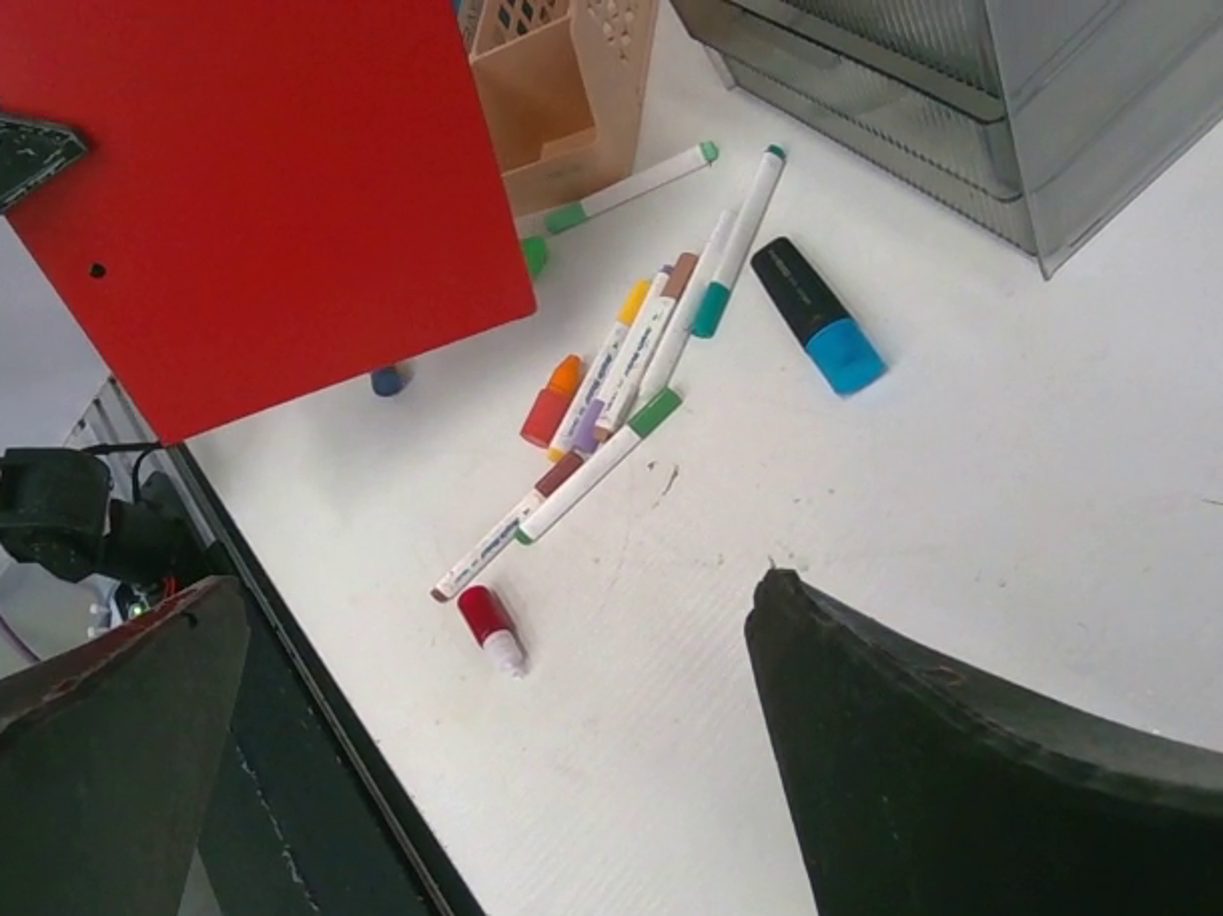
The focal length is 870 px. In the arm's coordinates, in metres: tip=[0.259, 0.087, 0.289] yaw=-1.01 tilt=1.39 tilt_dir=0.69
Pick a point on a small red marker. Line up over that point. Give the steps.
Small red marker: pixel (494, 626)
Going straight down, the gripper lands at: (902, 783)
Offset right in the picture: about -0.195 m
Offset up in the picture: about 0.100 m
Picture right, in the arm's axes = (cos(yaw), sin(yaw)) = (cos(-1.01), sin(-1.01)) = (0.532, -0.847)
Picture up, in the arm's axes = (-sin(yaw), cos(yaw)) = (0.847, 0.532)
Move = offset right * picture right + offset up * picture up = -0.195 * (0.532, -0.847) + 0.100 * (0.847, 0.532) = (-0.019, 0.218) m
Target = tip + move = (0.259, 0.087) + (-0.019, 0.218) = (0.240, 0.305) m
Distance to move = sqrt((-0.019)^2 + 0.218^2) = 0.219 m
Lined up to begin with (within 0.02 m)? 0.219 >= 0.02, so no
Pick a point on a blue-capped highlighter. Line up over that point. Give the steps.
Blue-capped highlighter: pixel (817, 317)
Going straight down, the gripper lands at: (902, 783)
Offset right in the picture: about 0.008 m, after correcting for the viewing angle (in raw pixels, the point is left of the landing spot)
Offset up in the picture: about 0.221 m
Picture right, in the arm's axes = (cos(yaw), sin(yaw)) = (cos(-1.01), sin(-1.01)) = (0.532, -0.847)
Picture up, in the arm's axes = (-sin(yaw), cos(yaw)) = (0.847, 0.532)
Move = offset right * picture right + offset up * picture up = 0.008 * (0.532, -0.847) + 0.221 * (0.847, 0.532) = (0.191, 0.111) m
Target = tip + move = (0.259, 0.087) + (0.191, 0.111) = (0.450, 0.198) m
Distance to move = sqrt(0.191^2 + 0.111^2) = 0.221 m
Lined up to begin with (within 0.02 m)? 0.221 >= 0.02, so no
